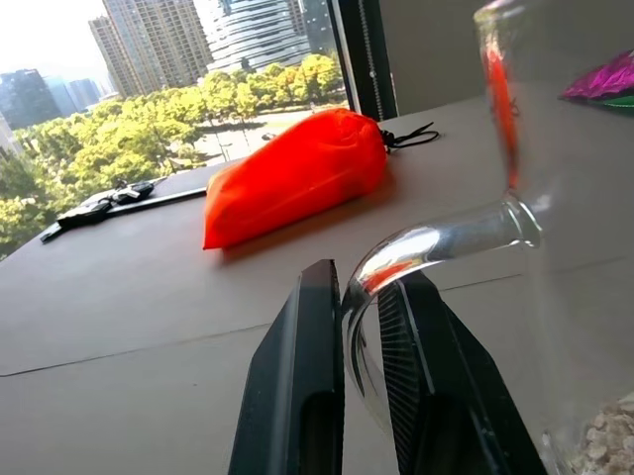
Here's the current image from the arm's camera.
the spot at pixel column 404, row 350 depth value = 7 cm
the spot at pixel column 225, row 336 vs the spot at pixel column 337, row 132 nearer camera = the spot at pixel column 225, row 336
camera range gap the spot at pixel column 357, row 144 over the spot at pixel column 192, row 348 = 13 cm
